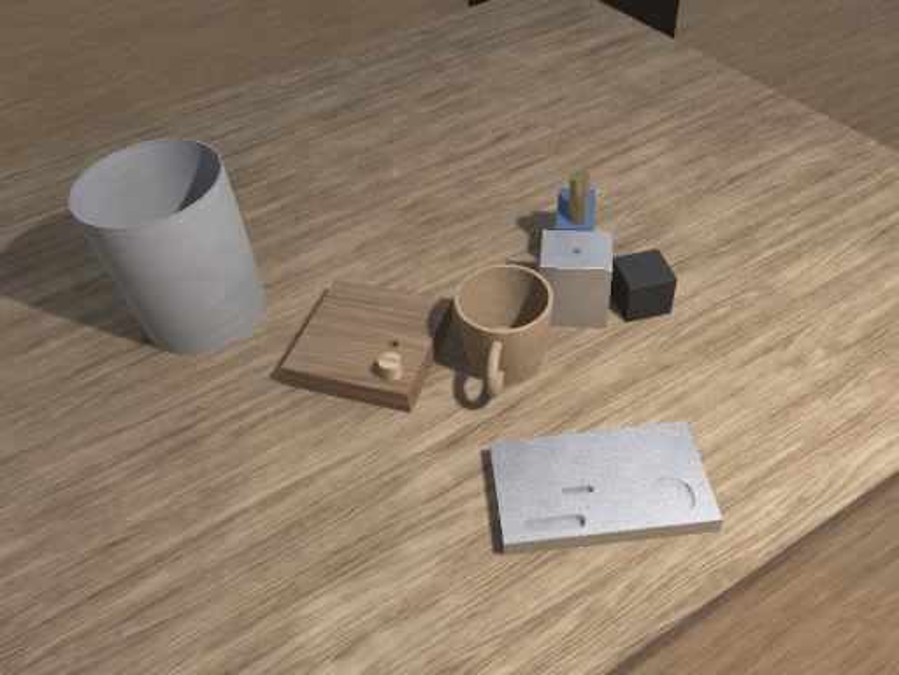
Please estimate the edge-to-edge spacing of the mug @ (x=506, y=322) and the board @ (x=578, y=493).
1.6 in.
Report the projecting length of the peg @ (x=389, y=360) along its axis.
0.7 in.
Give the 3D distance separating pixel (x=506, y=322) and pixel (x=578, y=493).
7.8 in.
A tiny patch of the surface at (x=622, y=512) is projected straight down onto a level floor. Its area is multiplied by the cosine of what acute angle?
0°.
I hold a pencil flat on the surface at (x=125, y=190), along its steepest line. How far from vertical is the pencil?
1°.
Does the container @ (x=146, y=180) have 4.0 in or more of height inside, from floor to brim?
Yes.
